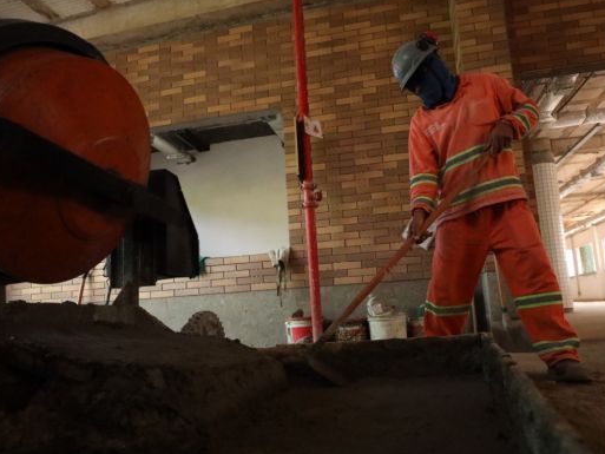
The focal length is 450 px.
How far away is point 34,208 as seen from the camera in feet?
5.29

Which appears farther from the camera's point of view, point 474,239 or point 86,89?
point 474,239

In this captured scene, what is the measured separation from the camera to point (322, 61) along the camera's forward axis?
17.9 feet

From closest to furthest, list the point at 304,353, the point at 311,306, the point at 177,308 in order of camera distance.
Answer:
1. the point at 304,353
2. the point at 311,306
3. the point at 177,308

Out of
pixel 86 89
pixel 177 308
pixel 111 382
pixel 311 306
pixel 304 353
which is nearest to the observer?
pixel 111 382

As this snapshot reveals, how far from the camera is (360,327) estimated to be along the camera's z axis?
4.43 metres

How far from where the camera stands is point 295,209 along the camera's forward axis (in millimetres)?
5175

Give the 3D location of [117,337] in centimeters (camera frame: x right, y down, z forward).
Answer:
(-77, 46, 185)

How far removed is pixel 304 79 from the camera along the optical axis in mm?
4879

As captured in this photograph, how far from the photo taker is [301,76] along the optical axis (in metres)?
4.89

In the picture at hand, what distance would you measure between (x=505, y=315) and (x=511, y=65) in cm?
253

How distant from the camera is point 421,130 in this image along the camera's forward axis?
9.00 ft

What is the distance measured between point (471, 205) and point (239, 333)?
3.51 metres

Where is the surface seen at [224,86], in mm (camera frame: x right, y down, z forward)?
(-956, -1717, 5710)

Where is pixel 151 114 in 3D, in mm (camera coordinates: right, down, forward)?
(-1905, -1400, 5843)

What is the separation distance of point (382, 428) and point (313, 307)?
3.11 metres

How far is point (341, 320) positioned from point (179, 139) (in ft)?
19.9

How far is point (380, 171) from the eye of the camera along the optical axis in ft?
16.6

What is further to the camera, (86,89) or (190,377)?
(86,89)

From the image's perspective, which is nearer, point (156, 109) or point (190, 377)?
point (190, 377)

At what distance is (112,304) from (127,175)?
701mm

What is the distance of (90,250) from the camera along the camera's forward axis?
1.89m

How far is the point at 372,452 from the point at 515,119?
1.99 metres
